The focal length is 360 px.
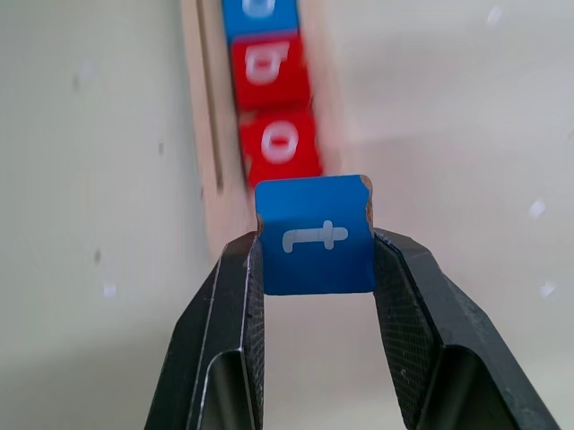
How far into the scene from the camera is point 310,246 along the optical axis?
96mm

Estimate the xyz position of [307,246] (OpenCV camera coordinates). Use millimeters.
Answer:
(7, 9, 96)

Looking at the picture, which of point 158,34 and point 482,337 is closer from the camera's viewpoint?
point 482,337

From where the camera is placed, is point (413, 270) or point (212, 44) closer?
point (413, 270)

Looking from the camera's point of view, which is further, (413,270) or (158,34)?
(158,34)

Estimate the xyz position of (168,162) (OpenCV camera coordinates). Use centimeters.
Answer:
(-4.8, -2.2, 15.0)

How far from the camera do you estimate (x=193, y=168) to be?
0.491ft

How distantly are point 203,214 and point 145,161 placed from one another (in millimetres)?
34

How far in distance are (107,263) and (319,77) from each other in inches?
4.68

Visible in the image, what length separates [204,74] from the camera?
0.15 metres

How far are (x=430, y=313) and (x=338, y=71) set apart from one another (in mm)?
120

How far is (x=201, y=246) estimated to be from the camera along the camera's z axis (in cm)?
14.6

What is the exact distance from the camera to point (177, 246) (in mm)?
146

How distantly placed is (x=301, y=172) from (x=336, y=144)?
0.02 meters

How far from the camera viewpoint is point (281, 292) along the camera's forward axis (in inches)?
3.86

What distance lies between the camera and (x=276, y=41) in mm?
147

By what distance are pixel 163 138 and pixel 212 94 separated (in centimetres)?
2.8

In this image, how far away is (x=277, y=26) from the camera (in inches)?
5.84

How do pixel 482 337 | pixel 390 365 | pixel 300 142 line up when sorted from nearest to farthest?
pixel 482 337
pixel 390 365
pixel 300 142

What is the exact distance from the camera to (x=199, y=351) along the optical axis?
60mm

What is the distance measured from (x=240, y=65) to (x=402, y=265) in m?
0.11

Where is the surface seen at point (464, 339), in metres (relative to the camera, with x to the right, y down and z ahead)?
(0.030, 0.021, 0.058)

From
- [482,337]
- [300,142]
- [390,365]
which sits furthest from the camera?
[300,142]
